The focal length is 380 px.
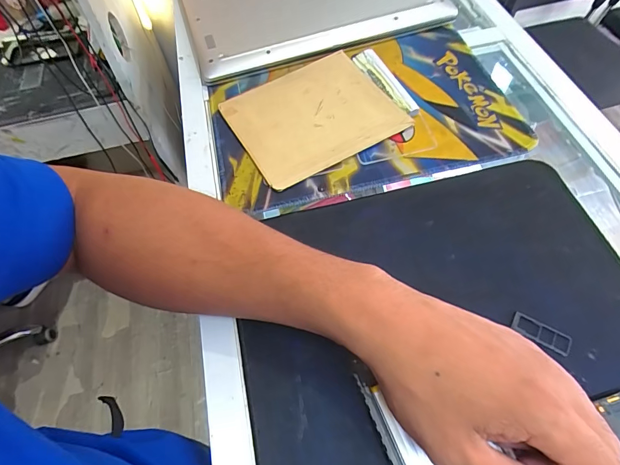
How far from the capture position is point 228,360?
0.891 ft

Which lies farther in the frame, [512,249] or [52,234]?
[512,249]

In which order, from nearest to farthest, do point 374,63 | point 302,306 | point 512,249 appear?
1. point 302,306
2. point 512,249
3. point 374,63

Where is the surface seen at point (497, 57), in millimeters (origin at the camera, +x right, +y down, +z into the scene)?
(229, -213, 459)

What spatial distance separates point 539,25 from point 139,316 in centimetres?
193.4

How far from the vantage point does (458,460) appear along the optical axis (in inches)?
7.29

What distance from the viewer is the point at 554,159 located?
0.565m

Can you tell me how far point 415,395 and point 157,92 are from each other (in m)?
1.129

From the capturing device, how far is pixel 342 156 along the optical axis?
35.5 centimetres

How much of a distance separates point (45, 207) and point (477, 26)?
0.511 meters

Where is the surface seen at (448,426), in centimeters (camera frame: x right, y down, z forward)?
(6.9, 9.7, 18.7)

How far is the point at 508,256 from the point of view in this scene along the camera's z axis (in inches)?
11.86

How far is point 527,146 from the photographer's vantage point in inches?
14.06

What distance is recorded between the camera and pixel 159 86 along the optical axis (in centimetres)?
112.1

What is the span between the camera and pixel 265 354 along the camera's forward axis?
0.882 feet

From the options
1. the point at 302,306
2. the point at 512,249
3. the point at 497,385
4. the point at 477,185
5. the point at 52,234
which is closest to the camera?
the point at 497,385

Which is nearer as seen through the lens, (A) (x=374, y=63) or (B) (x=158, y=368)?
(A) (x=374, y=63)

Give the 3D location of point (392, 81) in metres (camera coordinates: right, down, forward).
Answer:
(0.089, -0.162, 0.404)

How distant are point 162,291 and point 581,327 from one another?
29.4cm

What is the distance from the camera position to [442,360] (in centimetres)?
19.6

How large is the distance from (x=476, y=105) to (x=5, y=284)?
42.4cm

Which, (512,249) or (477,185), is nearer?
(512,249)

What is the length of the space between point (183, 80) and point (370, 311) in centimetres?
36.3
